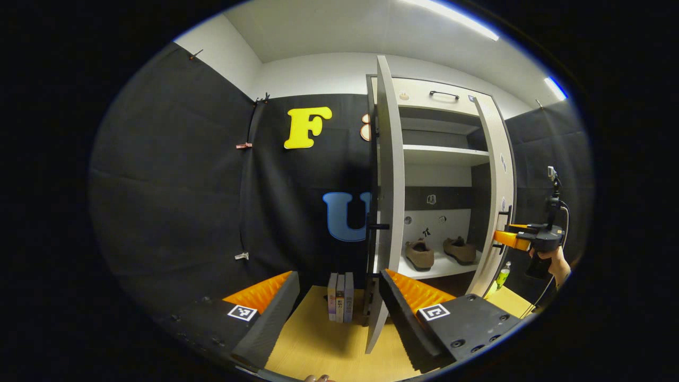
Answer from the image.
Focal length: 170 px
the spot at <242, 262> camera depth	800 mm
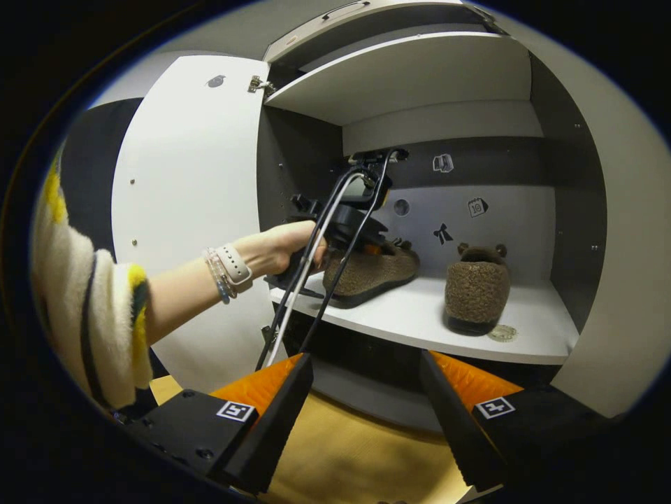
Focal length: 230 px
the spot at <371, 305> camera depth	319 mm
